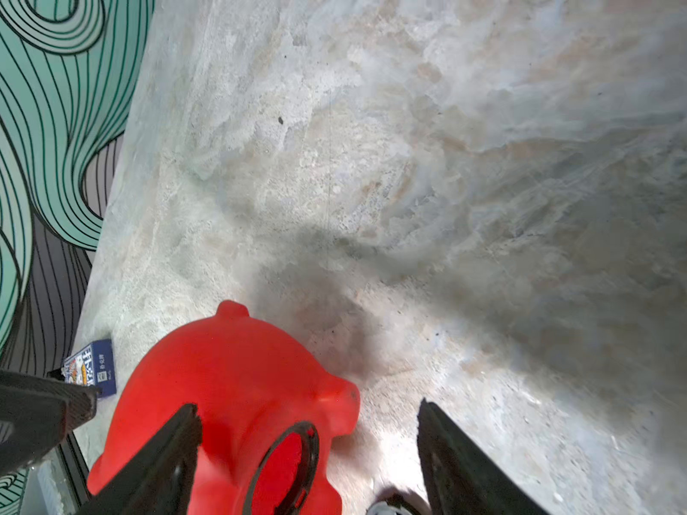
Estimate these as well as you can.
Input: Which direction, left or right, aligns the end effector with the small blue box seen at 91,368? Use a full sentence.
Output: In this image, the small blue box seen at 91,368 sits on the gripper's left.
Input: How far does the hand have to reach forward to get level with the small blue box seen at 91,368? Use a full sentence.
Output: In the gripper's forward direction, the gap from the tips to the small blue box seen at 91,368 measures 169 mm.
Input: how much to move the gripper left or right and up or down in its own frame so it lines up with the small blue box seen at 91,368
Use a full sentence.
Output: Aligning the claw with the small blue box seen at 91,368 in the gripper frame takes 235 mm to the left and 160 mm down.
